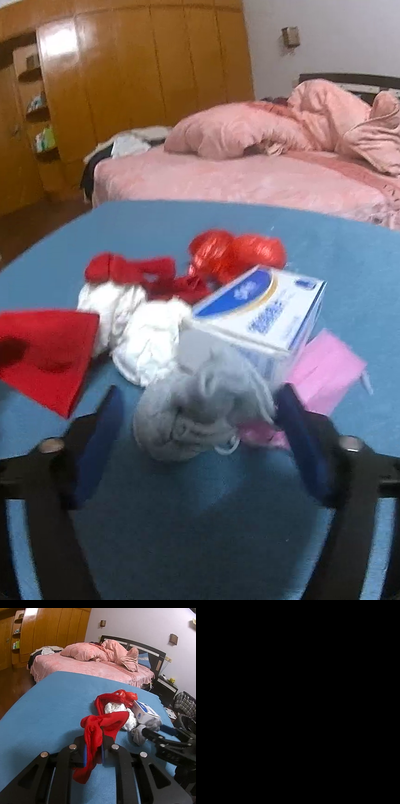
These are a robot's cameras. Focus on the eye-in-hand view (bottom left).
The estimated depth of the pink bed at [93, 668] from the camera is 73.8 cm.
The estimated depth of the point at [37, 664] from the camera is 91.7 cm.
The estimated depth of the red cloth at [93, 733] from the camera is 9.6 cm.
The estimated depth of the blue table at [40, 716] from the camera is 19.5 cm.
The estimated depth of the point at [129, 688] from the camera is 43.8 cm.
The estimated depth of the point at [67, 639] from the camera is 243.8 cm.
